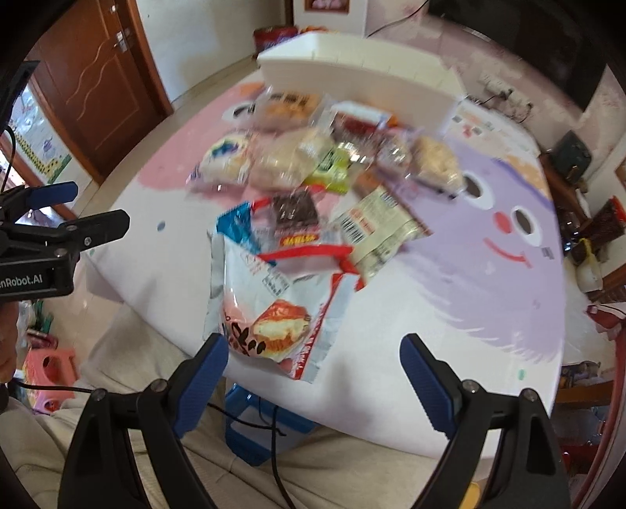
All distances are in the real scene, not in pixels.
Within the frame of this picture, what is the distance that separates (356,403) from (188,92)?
8.223ft

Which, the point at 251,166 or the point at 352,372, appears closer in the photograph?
the point at 352,372

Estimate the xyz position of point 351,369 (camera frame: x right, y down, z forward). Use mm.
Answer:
(30, 80, 180)

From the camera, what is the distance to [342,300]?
0.491 ft

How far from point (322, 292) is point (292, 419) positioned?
1.955ft

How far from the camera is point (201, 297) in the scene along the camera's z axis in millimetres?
205

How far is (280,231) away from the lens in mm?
202

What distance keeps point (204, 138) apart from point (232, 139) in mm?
102

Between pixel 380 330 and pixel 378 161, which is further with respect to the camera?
pixel 378 161

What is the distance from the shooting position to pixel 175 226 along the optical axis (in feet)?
0.775

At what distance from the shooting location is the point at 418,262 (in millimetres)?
214

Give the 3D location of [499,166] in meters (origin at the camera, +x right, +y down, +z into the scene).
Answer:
(0.304, -0.170, 0.278)

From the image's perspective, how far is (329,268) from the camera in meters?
0.213

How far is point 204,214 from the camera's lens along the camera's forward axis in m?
0.240

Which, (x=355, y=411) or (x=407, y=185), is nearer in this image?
(x=355, y=411)

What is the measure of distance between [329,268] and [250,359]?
0.341ft

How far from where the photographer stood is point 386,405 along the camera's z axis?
0.167m
